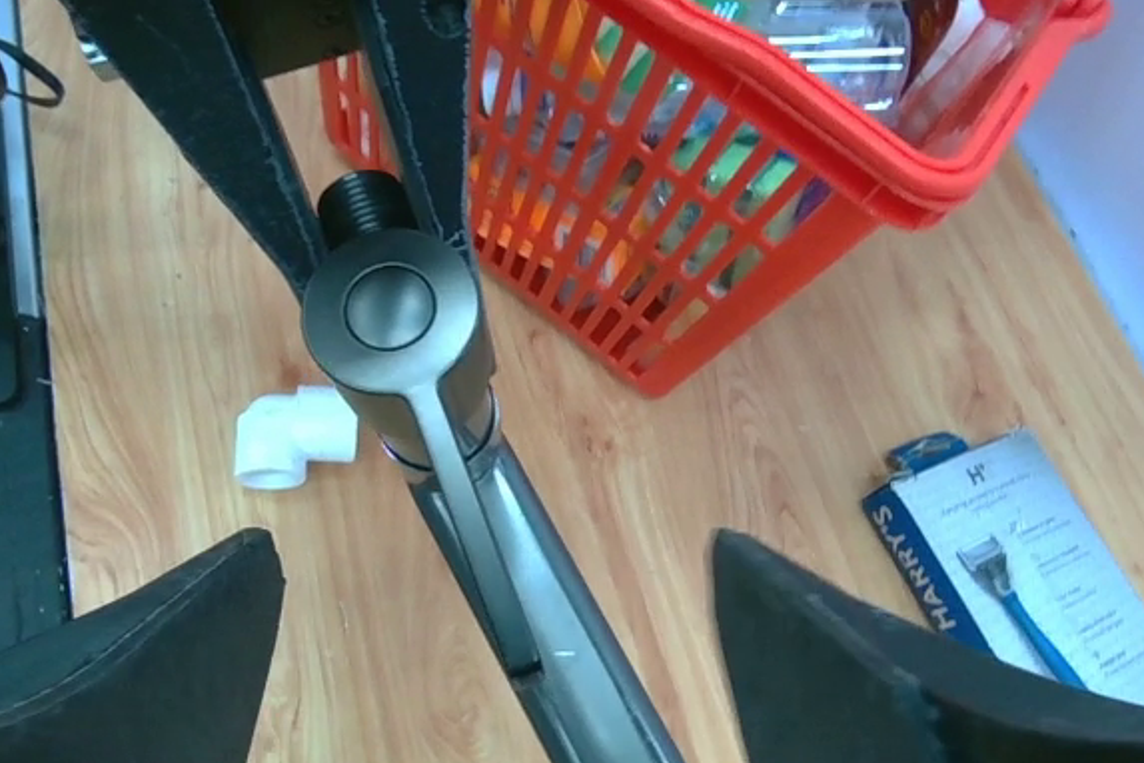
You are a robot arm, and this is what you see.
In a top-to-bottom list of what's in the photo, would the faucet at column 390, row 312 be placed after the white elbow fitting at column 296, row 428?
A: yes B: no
B
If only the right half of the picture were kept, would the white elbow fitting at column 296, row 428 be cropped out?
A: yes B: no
A
